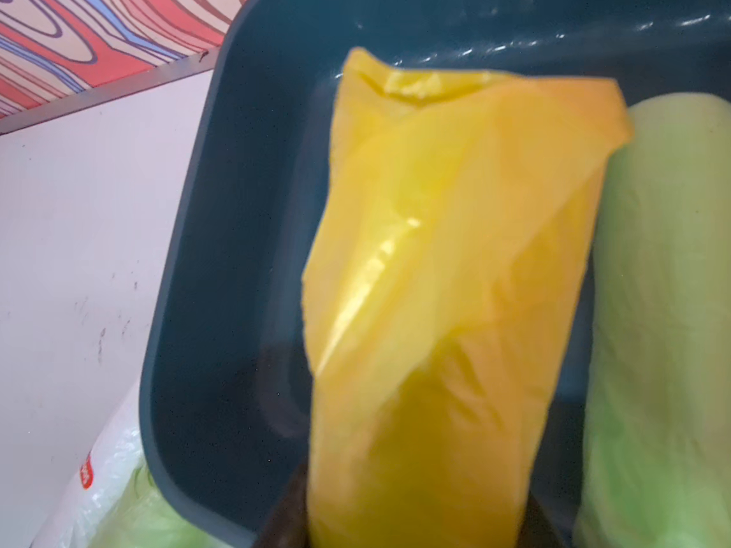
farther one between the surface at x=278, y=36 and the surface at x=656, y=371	surface at x=278, y=36
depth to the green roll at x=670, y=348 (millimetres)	134
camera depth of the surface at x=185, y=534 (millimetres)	243
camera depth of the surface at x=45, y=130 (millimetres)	456
